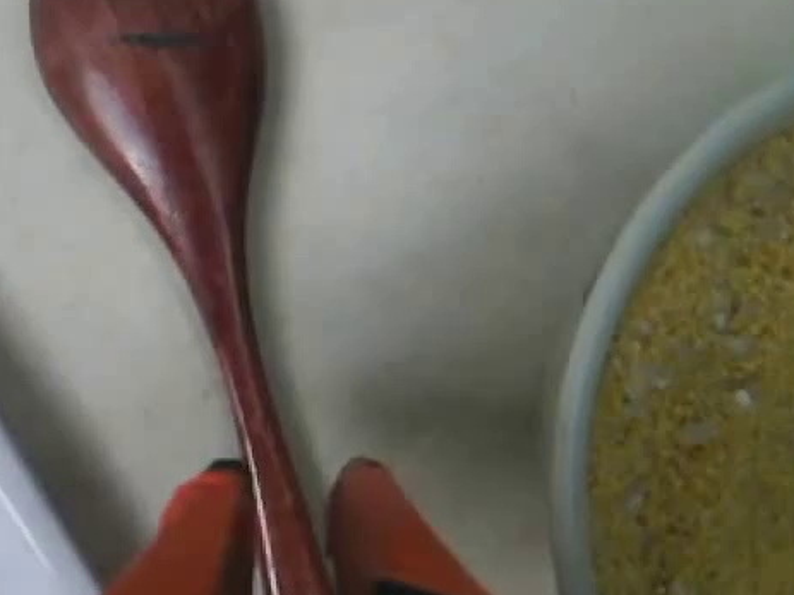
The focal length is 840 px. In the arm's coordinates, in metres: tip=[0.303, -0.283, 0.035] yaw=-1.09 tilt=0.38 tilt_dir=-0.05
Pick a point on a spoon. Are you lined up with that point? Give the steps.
Spoon: at (148, 42)
Going straight down, the gripper lands at: (269, 473)
Gap right in the image ≈ -0.021 m
Gap up in the image ≈ 0.073 m
Image right, in the arm's axes = (cos(yaw), sin(yaw)) = (cos(-1.09), sin(-1.09)) = (0.462, -0.887)
Image up, in the arm's axes = (-sin(yaw), cos(yaw)) = (0.887, 0.462)
Move = gap right · image right + gap up · image up = -0.021 · (0.462, -0.887) + 0.073 · (0.887, 0.462) = (0.055, 0.052) m
Goal = tip + move = (0.303, -0.283) + (0.055, 0.052) = (0.358, -0.231) m
Length of the move = √(0.055² + 0.052²) = 0.076 m
Lined up (within 0.02 m)? 0.076 ≥ 0.02, so no
